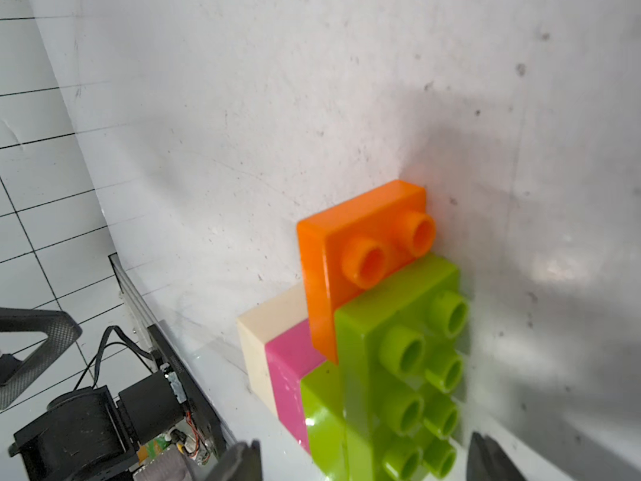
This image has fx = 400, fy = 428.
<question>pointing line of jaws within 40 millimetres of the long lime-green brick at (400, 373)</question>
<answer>yes</answer>
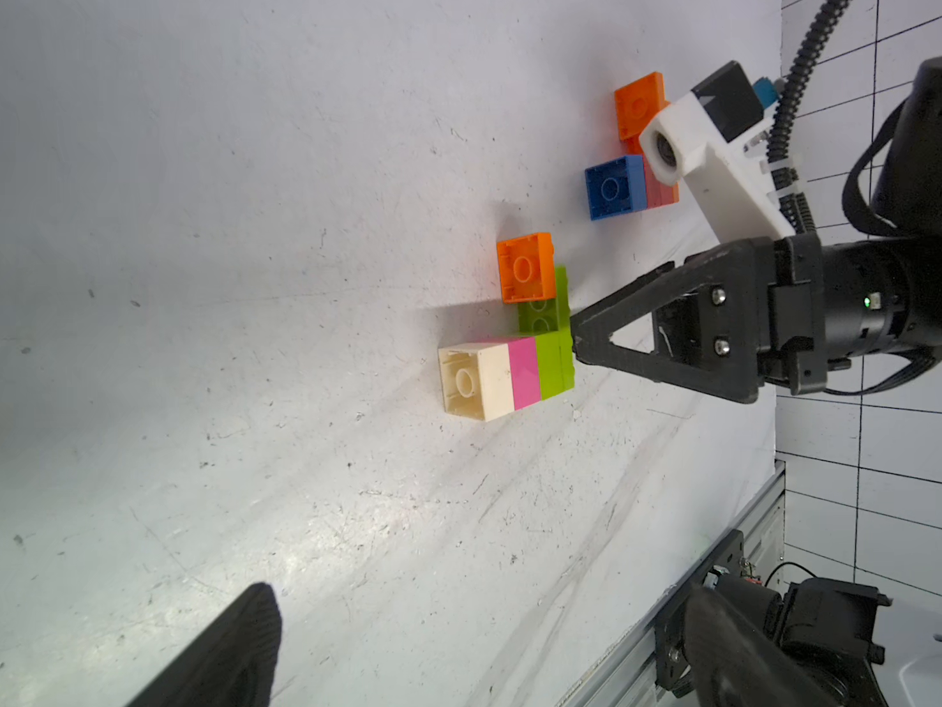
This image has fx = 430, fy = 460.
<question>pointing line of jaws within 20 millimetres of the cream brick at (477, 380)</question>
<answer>yes</answer>
